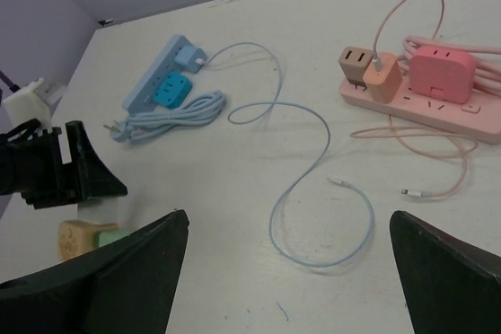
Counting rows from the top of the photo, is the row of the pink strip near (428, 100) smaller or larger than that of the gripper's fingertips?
smaller
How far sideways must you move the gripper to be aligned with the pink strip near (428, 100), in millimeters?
157 mm to the right
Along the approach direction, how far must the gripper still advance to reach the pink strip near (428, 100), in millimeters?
about 243 mm
